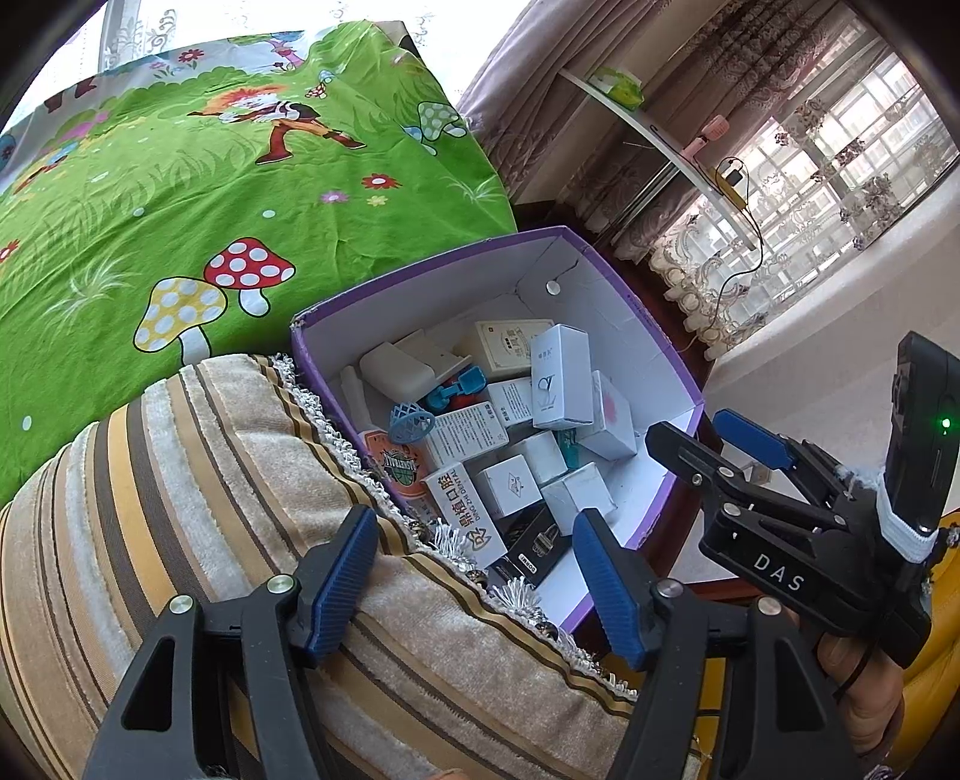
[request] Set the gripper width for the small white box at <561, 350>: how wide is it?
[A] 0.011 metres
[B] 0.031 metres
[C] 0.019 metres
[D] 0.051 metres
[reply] [D] 0.051 metres
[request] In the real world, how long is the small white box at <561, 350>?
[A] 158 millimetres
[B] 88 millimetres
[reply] [B] 88 millimetres
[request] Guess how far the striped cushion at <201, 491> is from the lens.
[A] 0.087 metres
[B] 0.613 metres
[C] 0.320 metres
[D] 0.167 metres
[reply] [A] 0.087 metres
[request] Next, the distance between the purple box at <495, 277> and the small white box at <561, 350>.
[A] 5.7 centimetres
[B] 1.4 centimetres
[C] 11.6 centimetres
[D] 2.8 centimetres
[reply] [C] 11.6 centimetres
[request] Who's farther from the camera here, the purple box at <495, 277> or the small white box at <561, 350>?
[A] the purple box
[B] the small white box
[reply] [A] the purple box
